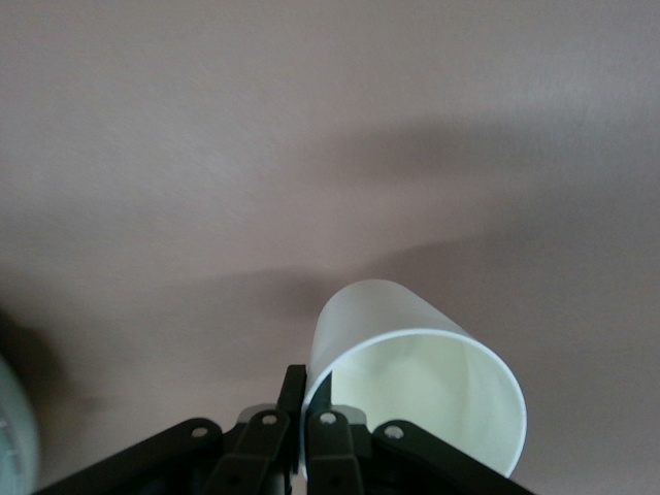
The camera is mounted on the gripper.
Q: Could you check if the spot at x=197, y=391 is closer to the camera than 10cm?
(A) Yes
(B) No
A: B
Q: From the camera, how far is the spot at x=207, y=38?
(A) 11cm
(B) 24cm
A: B
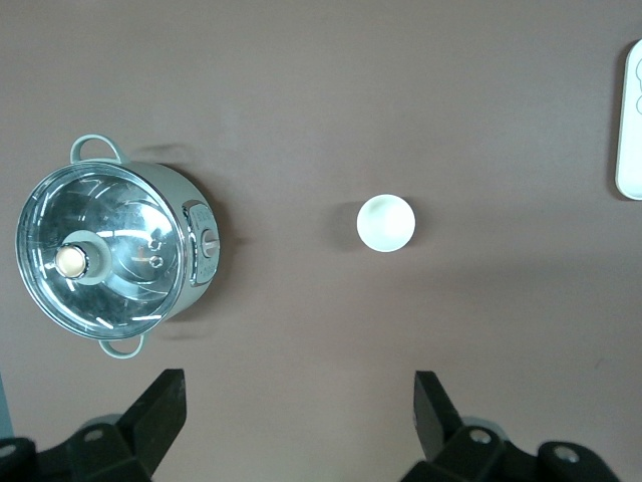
Q: Could you check if the spot at x=463, y=27 is closer to the camera than 80cm?
(A) No
(B) Yes
A: B
Q: From the camera, how far is the spot at x=428, y=78?
(A) 56cm
(B) 32cm
(C) 172cm
(D) 98cm
A: A
